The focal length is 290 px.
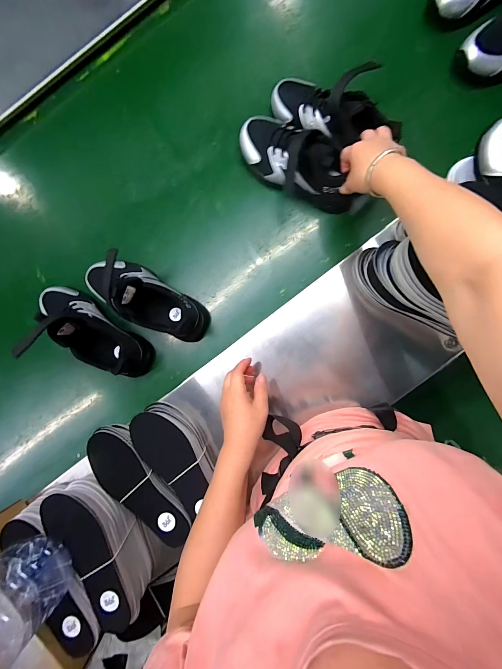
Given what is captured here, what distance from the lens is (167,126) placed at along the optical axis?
0.529 meters

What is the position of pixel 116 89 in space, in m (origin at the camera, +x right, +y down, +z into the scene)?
(-0.245, -0.447, 0.528)

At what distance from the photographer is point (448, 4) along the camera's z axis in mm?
468

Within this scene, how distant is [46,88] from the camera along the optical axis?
508 mm

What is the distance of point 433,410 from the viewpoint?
0.452 meters

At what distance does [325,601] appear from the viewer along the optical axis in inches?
6.63

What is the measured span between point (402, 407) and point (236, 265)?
376 mm

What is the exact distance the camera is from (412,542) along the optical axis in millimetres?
173

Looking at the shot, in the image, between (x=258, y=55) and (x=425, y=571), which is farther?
(x=258, y=55)

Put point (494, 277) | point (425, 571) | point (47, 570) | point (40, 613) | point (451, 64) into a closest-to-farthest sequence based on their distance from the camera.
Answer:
point (425, 571) → point (494, 277) → point (40, 613) → point (47, 570) → point (451, 64)

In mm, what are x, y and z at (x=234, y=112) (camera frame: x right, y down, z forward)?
(-29, -392, 512)

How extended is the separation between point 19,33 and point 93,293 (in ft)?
1.590

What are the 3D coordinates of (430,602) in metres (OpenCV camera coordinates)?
(0.092, 0.137, 0.148)

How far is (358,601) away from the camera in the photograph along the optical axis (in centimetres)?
16.0

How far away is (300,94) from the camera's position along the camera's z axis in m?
0.463

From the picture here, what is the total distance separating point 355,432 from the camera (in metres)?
0.346

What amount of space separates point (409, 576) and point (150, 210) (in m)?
0.562

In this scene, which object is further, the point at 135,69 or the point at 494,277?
the point at 135,69

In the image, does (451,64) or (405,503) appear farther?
(451,64)

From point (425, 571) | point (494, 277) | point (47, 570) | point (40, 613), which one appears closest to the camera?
point (425, 571)

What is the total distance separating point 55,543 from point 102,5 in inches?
34.04

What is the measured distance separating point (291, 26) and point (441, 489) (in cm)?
70.7

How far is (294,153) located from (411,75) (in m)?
0.340
